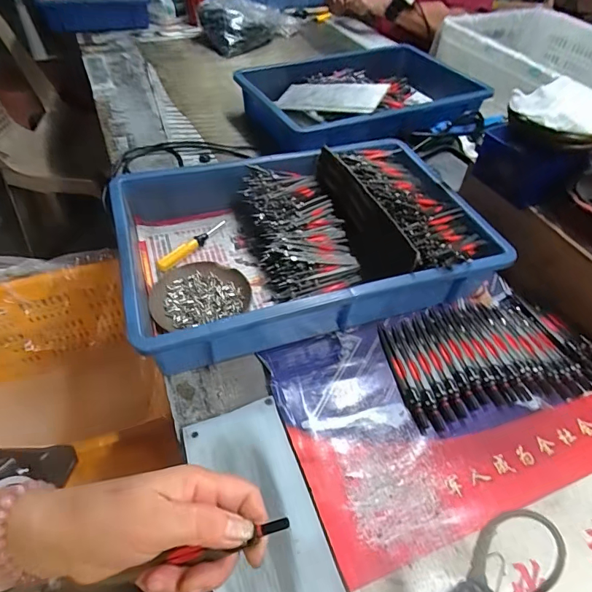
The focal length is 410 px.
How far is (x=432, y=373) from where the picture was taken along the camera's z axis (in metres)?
0.449

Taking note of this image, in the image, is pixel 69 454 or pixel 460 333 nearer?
pixel 69 454

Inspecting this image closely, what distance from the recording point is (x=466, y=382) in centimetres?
44.2

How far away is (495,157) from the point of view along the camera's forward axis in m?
0.535

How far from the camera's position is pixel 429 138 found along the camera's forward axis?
2.462 ft

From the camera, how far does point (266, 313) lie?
39.9 centimetres

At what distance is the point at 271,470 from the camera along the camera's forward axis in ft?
1.230

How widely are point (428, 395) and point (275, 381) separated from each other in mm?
159

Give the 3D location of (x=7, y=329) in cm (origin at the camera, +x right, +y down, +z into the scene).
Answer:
(-52.4, 6.2, 75.2)

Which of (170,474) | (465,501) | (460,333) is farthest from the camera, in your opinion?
(460,333)

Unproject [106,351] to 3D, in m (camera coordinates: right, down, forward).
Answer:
(-0.388, 0.112, 0.844)

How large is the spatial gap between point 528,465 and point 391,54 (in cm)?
89.4

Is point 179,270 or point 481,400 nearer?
point 481,400

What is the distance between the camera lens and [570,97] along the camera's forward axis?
0.529m

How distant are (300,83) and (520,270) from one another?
1.992ft

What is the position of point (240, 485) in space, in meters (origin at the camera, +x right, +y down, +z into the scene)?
(-0.036, 0.124, 0.272)

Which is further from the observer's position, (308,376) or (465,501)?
(308,376)

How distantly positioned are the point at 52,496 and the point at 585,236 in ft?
1.865

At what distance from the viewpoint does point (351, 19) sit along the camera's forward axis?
4.358 ft

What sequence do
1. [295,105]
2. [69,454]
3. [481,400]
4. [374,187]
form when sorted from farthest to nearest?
[295,105] → [374,187] → [481,400] → [69,454]

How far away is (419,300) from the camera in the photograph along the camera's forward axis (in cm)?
49.2

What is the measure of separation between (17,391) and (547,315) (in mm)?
927

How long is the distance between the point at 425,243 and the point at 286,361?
0.689 feet
